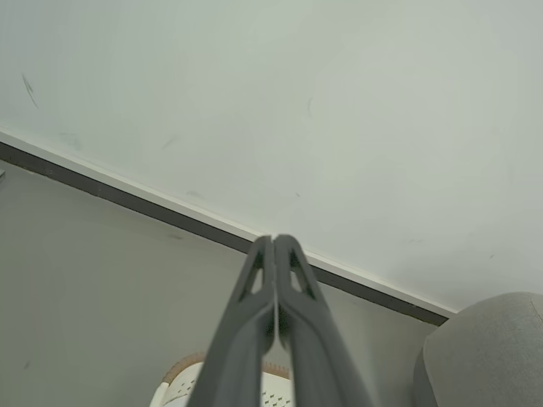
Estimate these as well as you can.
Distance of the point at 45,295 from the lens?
Its depth is about 55.2 centimetres.

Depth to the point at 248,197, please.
I'd estimate 75.6 centimetres.

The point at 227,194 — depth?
Approximately 75.3 centimetres.

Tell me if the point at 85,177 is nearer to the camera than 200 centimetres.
Yep.

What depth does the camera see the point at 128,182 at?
Maybe 73.6 centimetres.

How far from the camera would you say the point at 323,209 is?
76.7 centimetres.

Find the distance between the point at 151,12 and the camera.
Estimated at 56.5 centimetres.

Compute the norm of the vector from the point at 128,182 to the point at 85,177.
I get 8.9 centimetres.

